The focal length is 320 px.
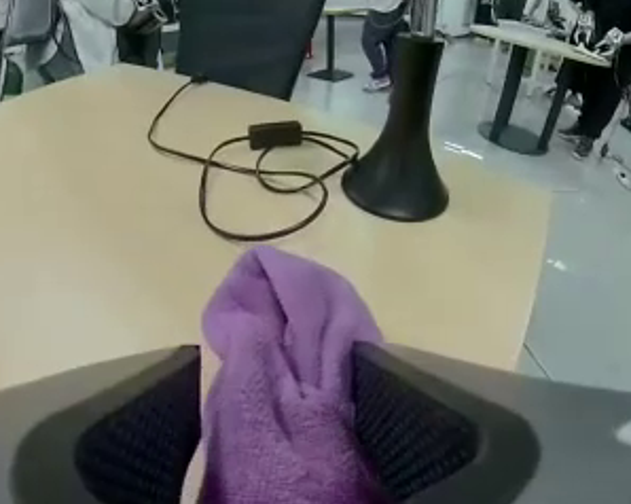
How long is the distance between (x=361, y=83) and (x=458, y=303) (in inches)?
129.40

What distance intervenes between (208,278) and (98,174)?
208 millimetres

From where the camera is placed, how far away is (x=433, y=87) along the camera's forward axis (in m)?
0.212

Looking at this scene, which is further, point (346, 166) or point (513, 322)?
point (346, 166)

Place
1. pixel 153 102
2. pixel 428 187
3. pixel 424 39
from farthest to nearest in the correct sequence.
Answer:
1. pixel 153 102
2. pixel 428 187
3. pixel 424 39

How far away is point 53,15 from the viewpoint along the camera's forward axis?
1.942ft

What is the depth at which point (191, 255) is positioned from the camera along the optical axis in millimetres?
227

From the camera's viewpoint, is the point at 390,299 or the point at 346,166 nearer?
the point at 390,299

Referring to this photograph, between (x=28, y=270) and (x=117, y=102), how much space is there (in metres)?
0.404

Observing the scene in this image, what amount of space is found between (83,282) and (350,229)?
0.682 ft

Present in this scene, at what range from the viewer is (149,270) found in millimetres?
215

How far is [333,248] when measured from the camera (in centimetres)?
24.3

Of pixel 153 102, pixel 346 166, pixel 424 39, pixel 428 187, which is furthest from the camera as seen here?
pixel 153 102

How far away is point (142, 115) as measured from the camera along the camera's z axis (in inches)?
16.39

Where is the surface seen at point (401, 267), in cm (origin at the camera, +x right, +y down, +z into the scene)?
(6.2, 1.2, 23.3)

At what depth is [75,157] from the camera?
0.320 metres

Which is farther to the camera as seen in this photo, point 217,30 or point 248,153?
point 217,30

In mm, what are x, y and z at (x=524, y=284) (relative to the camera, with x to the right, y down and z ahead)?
(156, 29, 227)

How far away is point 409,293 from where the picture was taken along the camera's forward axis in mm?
218

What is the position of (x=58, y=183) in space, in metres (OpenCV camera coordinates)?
(-0.282, -0.066, 0.280)

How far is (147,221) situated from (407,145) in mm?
225

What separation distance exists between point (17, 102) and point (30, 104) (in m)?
0.085

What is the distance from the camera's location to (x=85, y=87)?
1.777ft
